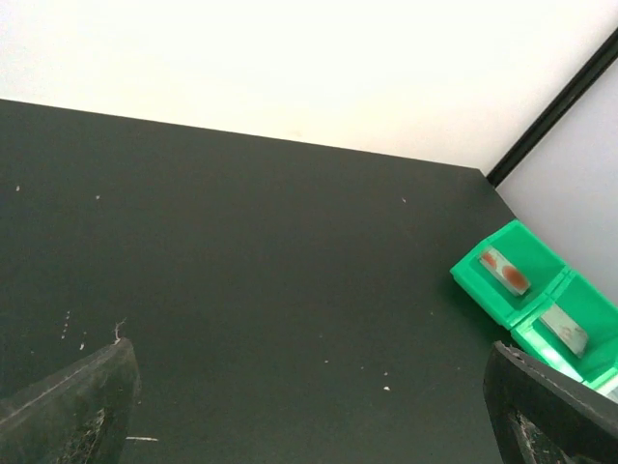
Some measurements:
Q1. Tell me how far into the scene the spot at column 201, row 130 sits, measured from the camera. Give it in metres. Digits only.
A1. 0.655

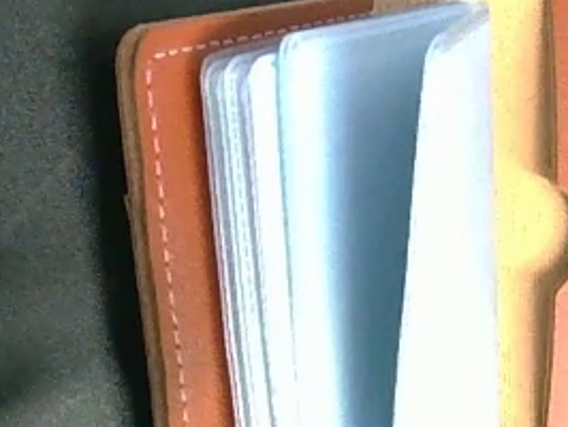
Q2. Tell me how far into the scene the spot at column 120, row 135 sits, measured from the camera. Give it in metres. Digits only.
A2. 0.110

